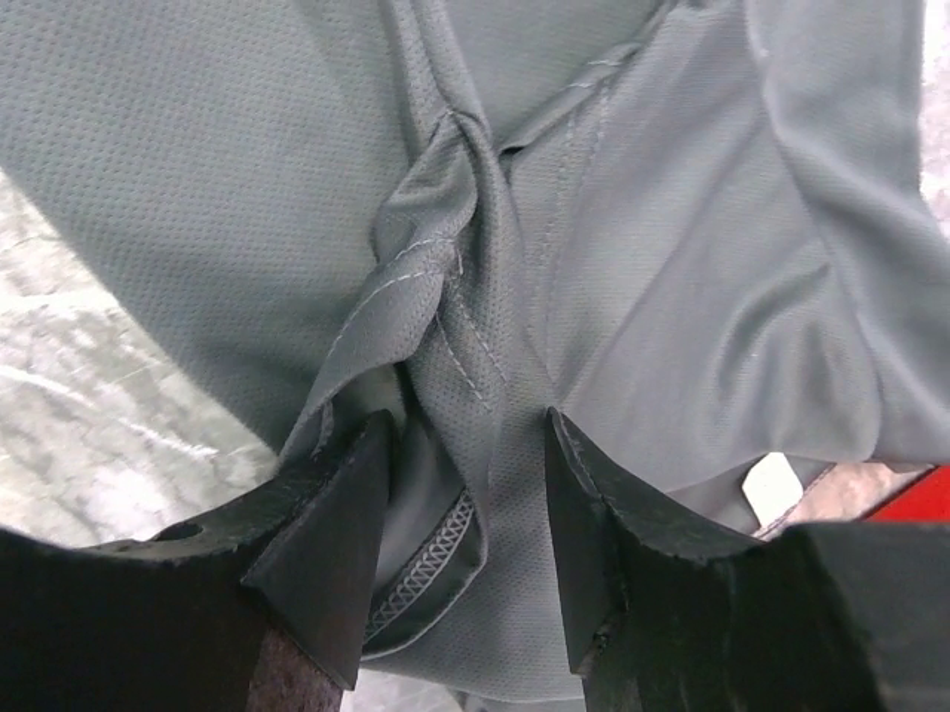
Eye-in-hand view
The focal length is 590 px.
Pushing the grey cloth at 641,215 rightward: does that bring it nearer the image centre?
no

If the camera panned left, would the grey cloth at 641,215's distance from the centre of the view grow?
yes

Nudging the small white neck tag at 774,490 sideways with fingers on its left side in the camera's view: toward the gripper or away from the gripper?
away from the gripper

